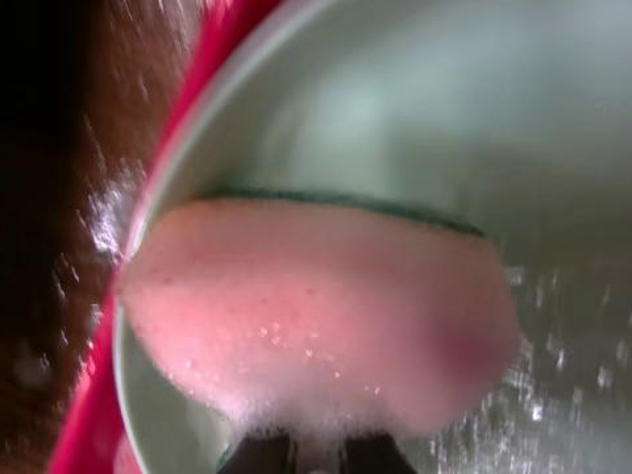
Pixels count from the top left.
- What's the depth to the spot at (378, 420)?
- Around 70 mm.
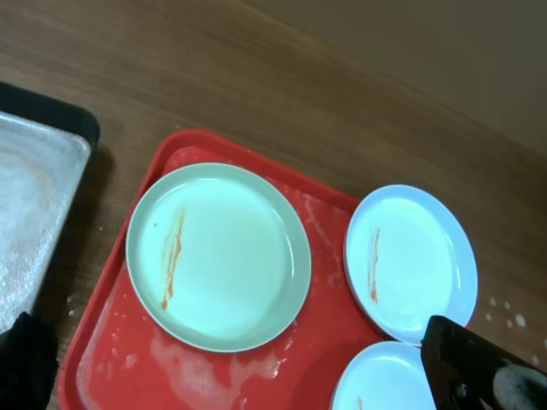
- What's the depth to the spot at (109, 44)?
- Around 409 mm.
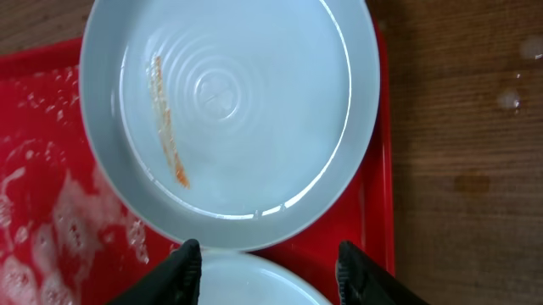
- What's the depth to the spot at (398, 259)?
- Around 152 mm.
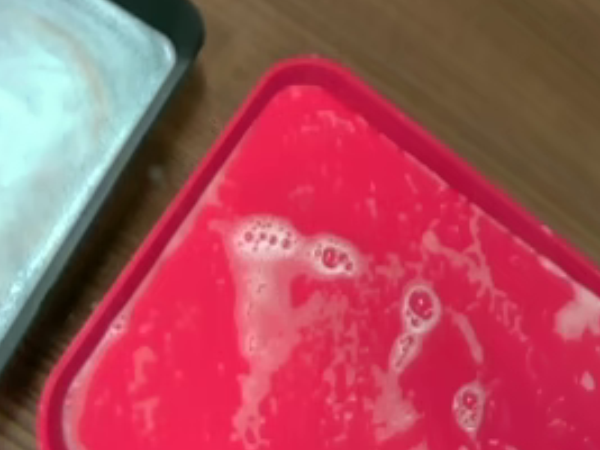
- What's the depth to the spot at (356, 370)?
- Around 445 mm.
